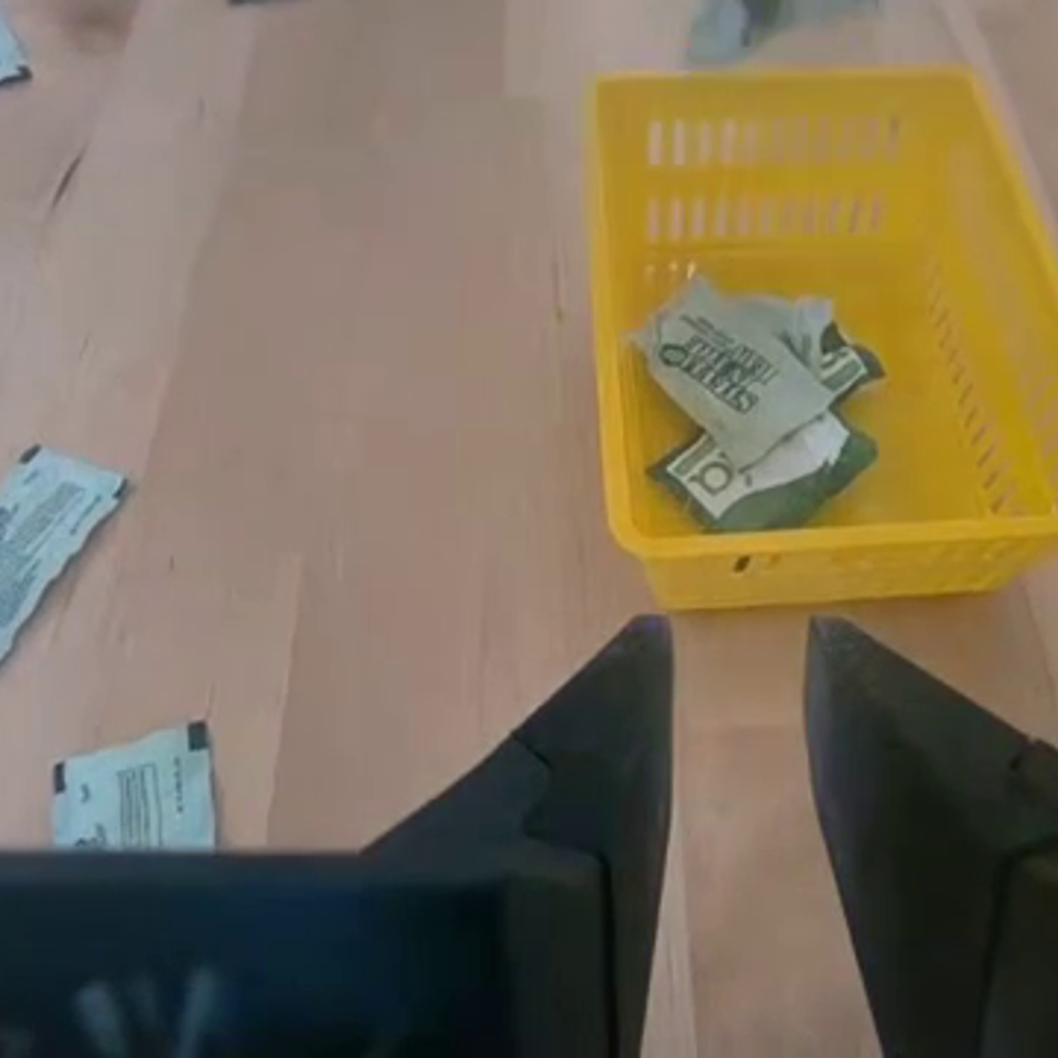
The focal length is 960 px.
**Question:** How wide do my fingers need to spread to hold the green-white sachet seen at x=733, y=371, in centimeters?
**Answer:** Maybe 3 cm.

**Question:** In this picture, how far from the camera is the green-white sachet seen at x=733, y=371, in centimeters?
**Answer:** Maybe 26 cm.

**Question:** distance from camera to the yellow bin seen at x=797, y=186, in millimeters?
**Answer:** Roughly 286 mm.

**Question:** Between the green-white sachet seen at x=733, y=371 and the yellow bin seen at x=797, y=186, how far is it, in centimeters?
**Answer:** Estimated: 7 cm.

